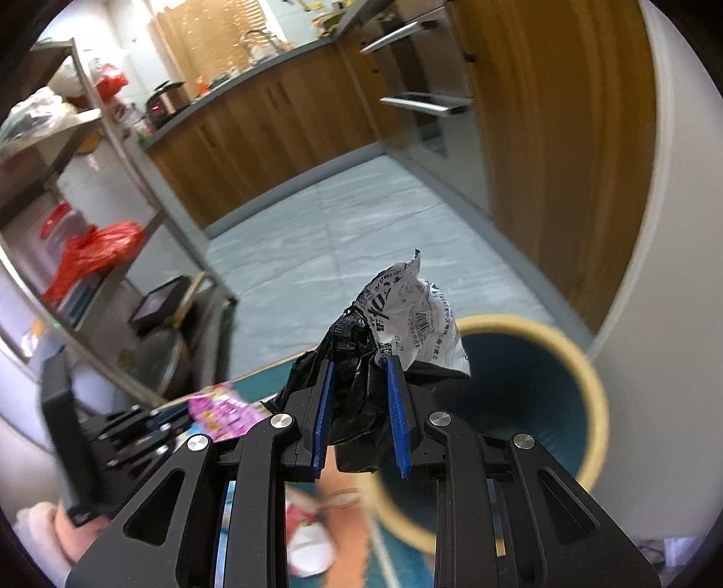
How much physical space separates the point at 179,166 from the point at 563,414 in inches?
72.33

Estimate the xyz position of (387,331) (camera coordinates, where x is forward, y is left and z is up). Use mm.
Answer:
(129, -12, -15)

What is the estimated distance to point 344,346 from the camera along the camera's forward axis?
0.129m

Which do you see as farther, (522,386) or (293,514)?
(522,386)

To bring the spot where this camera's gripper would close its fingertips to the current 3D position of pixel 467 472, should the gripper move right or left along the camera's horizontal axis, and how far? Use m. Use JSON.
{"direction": "right", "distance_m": 0.025}

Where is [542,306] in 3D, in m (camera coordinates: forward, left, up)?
(0.550, -0.419, -0.017)

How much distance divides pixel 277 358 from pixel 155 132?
1.557 meters

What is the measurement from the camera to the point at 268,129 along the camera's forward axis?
122.7 cm

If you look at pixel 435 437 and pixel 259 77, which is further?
pixel 259 77

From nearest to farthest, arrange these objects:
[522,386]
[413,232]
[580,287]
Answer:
[522,386], [580,287], [413,232]

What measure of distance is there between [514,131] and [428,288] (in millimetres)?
418

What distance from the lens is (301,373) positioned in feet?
0.439

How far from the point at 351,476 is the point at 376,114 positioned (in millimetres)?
1439

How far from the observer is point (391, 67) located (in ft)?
2.181

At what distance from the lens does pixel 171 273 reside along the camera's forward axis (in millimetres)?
1096

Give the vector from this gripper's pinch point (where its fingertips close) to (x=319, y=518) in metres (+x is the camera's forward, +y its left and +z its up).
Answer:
(0.105, 0.048, -0.203)

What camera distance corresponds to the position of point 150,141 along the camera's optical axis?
1.029 m

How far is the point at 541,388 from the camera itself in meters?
0.292

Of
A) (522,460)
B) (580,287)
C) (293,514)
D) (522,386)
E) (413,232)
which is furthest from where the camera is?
(413,232)

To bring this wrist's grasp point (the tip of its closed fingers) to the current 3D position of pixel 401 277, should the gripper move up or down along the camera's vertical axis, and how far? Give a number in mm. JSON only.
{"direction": "up", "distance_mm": 48}

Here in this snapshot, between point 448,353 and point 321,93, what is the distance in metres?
1.526

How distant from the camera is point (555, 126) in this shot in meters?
0.263

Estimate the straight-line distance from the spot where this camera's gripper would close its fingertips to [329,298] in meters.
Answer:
0.699

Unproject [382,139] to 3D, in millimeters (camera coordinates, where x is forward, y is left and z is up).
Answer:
(1345, -114, 870)

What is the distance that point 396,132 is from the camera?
3.401 feet

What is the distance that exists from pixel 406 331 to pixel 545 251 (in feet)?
1.537
